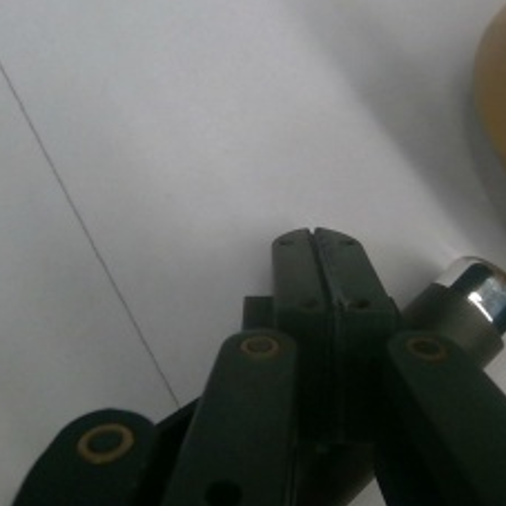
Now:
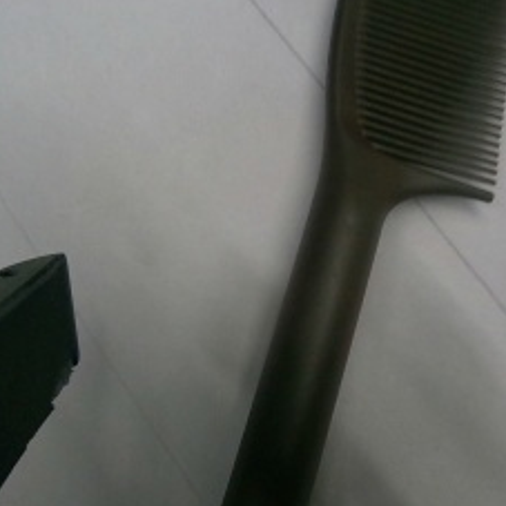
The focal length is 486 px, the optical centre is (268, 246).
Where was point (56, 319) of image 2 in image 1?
on the gripper
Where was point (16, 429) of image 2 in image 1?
on the gripper
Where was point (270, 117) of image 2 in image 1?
hidden
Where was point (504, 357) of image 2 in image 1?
out of view
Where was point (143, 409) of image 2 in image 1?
out of view
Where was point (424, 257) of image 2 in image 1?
out of view
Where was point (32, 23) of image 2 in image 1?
out of view
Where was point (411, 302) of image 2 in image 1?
out of view
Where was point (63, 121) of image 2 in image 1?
out of view
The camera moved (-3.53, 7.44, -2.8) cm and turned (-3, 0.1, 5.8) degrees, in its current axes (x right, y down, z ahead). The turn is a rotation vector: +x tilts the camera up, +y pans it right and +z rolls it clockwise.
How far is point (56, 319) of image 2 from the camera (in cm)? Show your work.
Match in image 1: it moves with the camera, so can't triangulate
Estimated depth ≈ 8.3 cm
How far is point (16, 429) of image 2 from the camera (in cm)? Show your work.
Match in image 1: it moves with the camera, so can't triangulate
Estimated depth ≈ 7.1 cm
